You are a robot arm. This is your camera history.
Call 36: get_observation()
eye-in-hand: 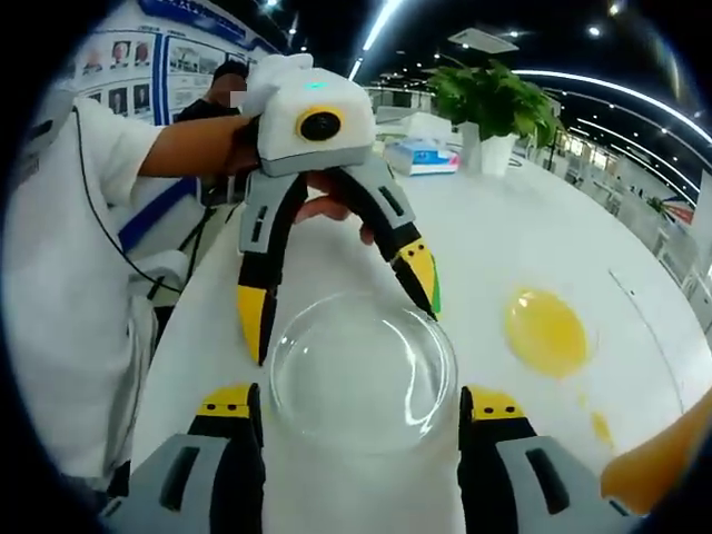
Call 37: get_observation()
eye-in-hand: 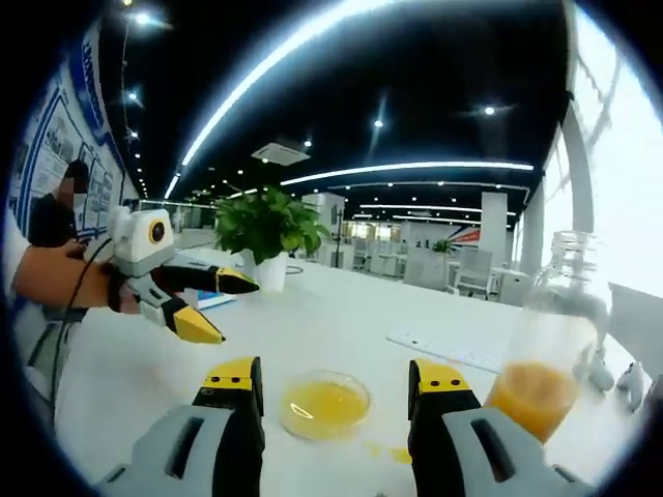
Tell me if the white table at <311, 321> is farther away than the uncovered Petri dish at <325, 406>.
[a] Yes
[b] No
[a]

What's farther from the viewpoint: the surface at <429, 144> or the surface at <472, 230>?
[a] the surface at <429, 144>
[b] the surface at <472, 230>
[b]

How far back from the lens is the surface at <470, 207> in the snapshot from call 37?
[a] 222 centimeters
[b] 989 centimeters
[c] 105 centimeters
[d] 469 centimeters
[d]

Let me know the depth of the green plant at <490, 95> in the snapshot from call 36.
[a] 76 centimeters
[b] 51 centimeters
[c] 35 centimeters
[c]

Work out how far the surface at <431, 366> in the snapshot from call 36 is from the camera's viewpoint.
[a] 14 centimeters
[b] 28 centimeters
[a]

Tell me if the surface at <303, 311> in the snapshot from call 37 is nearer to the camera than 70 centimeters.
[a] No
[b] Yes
[b]

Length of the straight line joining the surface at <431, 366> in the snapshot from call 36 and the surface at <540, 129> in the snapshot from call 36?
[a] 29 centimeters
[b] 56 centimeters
[b]

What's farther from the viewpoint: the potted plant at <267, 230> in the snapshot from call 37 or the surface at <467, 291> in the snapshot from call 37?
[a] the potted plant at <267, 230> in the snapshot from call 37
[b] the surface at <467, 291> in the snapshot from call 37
[b]

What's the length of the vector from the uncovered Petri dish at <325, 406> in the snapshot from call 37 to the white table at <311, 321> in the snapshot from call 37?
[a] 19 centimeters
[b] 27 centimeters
[b]

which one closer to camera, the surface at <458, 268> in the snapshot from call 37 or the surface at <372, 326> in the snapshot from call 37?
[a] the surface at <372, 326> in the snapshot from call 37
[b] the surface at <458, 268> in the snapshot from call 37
[a]

